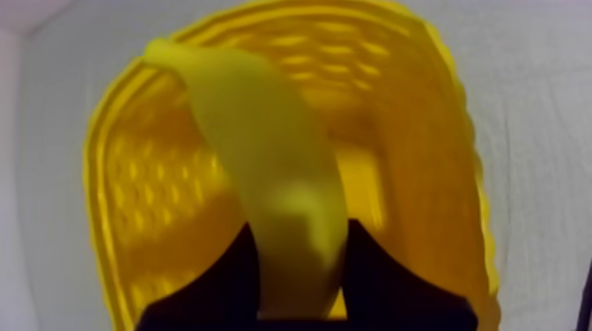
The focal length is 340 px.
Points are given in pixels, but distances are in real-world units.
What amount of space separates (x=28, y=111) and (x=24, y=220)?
14.2cm

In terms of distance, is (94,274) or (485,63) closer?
(485,63)

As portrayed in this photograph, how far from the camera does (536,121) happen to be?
0.21 m

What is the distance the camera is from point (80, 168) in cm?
30.7

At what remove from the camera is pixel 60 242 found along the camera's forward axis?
12.33 inches

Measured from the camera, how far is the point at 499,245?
0.712 ft

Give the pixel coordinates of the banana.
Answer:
[263, 150]

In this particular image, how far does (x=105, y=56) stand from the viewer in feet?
0.99

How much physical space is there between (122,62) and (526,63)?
0.36 meters

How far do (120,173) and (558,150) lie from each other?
31.3 centimetres

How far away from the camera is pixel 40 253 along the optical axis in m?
0.32

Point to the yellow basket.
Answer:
(424, 132)

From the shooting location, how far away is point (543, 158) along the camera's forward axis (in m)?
0.21

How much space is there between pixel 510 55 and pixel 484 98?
4.6cm

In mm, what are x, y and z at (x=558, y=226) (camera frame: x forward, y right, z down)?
(203, 203, 45)

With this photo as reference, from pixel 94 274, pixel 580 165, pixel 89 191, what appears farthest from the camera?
pixel 94 274

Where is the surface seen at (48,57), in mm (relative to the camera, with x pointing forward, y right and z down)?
(333, -315, -141)

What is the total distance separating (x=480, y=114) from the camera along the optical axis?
227 mm

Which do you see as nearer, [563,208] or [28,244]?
[563,208]
